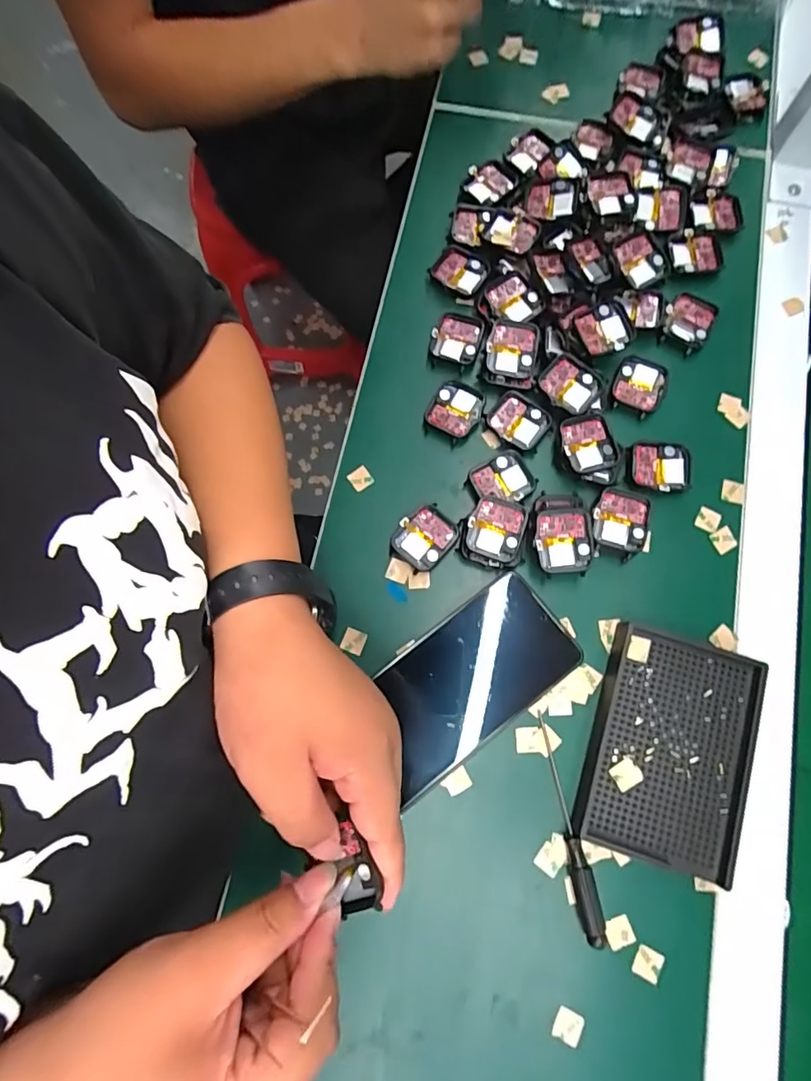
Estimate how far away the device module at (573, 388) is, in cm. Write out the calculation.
Edges: (548, 365), (598, 410)
Real size across the view ≈ 5.1 cm
Size in the image = √((598 − 548)² + (410 − 365)²) = 67 px
Focal length ≈ 510 px
Distance = focal length × real size / size in the image = 510 × 5.1 / 67 = 38.8 cm
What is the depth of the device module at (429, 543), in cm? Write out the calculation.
Edges: (441, 512), (399, 559)
Real size across the view ≈ 4.5 cm
Size in the image = √((441 − 399)² + (559 − 512)²) = 63 px
Distance = focal length × real size / size in the image = 510 × 4.5 / 63 = 36.4 cm
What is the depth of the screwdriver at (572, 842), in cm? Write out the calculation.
Edges: (538, 710), (598, 949)
Real size across the view ≈ 15.5 cm
Size in the image = √((598 − 538)² + (949 − 710)²) = 246 px
Distance = focal length × real size / size in the image = 510 × 15.5 / 246 = 32.1 cm
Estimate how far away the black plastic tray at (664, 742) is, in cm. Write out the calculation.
Edges: (700, 643), (649, 861)
Real size across the view ≈ 14.4 cm
Size in the image = √((700 − 649)² + (861 − 643)²) = 224 px
Distance = focal length × real size / size in the image = 510 × 14.4 / 224 = 32.8 cm
